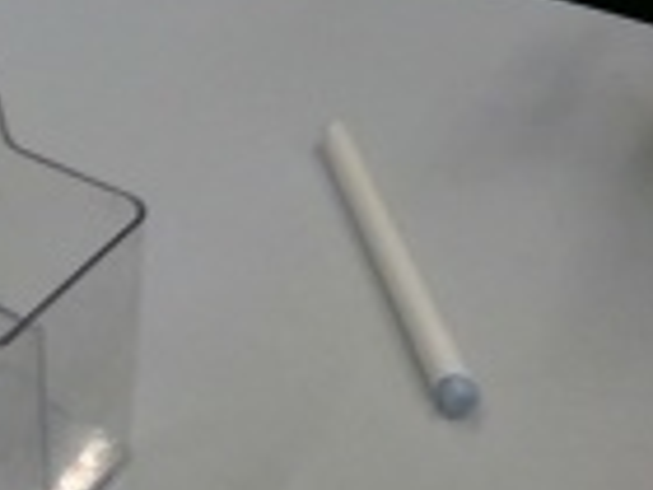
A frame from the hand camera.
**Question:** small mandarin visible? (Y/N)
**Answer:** N

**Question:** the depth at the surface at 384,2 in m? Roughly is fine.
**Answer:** 0.54 m

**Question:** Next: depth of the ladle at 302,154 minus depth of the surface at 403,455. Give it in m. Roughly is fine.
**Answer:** I don't see the ladle anywhere in the frame.

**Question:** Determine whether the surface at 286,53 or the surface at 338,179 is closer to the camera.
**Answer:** The surface at 338,179

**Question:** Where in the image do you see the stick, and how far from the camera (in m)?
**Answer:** 394,273, 0.35 m

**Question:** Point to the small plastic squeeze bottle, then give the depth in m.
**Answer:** I'd need a view that shows the small plastic squeeze bottle, and this one doesn't.

